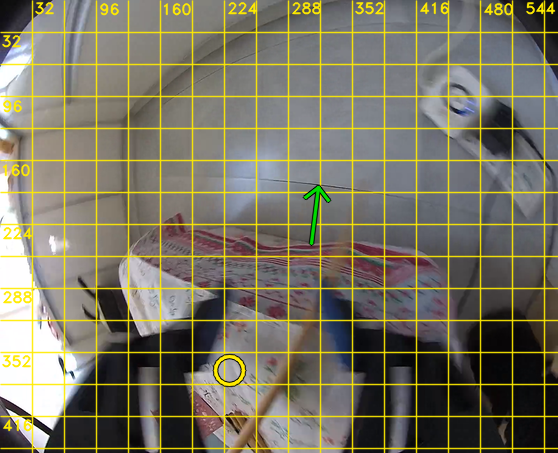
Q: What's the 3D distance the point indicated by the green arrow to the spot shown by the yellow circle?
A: 12.0 inches
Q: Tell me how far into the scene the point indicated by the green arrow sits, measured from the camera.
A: 14.1 inches
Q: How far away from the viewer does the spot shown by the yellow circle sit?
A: 6.1 inches
